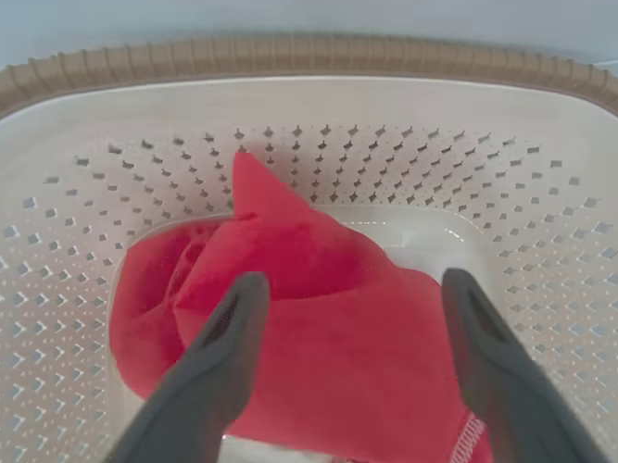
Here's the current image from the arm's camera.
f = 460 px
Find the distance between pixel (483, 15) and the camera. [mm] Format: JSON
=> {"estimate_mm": 141}
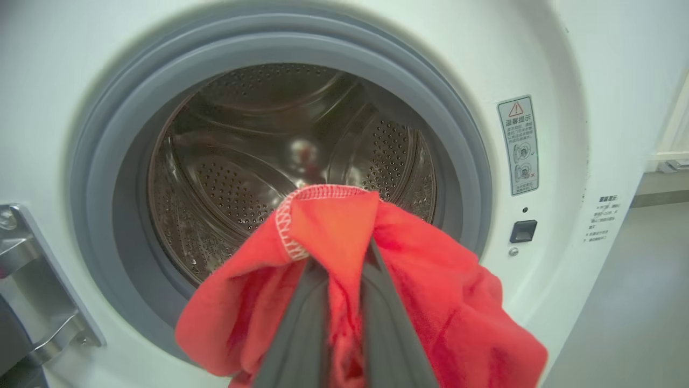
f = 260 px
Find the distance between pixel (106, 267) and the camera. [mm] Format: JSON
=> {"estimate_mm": 190}
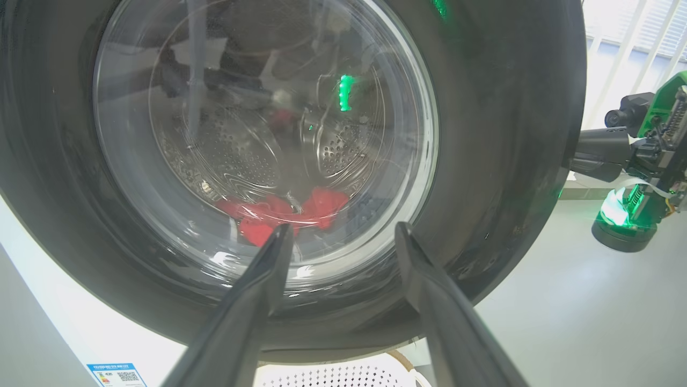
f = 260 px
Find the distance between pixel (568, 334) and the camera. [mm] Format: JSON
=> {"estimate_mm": 616}
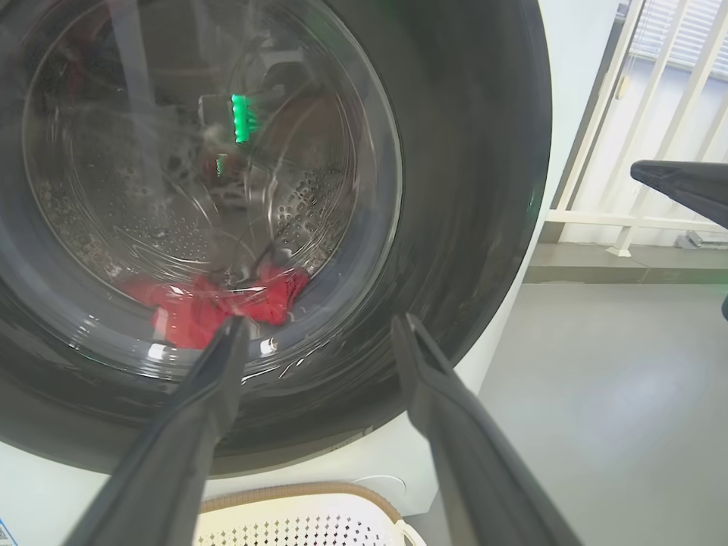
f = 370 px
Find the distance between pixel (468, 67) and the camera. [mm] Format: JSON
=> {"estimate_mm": 231}
